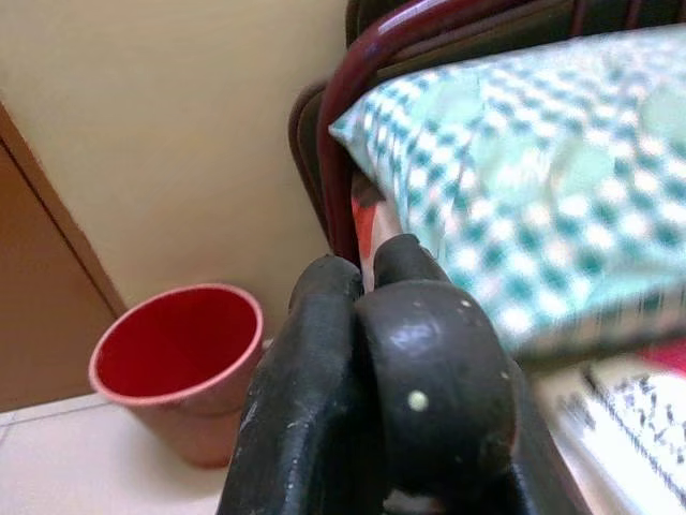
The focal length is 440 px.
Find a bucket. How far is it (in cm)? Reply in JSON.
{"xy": [177, 359], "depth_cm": 91.6}
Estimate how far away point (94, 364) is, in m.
0.741
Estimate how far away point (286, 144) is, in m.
0.725
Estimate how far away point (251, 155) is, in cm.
72.7
